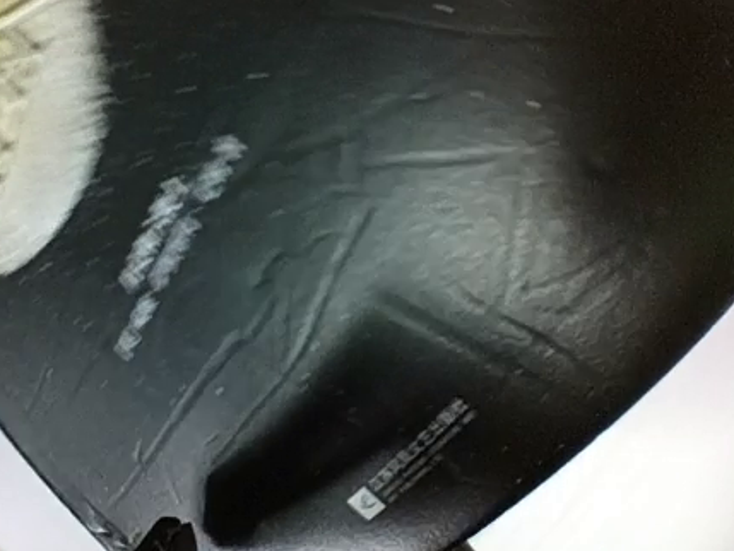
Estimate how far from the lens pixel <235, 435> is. Approximately 9.4 cm.
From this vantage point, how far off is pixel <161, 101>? Approximately 9.2 cm.
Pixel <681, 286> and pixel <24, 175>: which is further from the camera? Pixel <24, 175>.
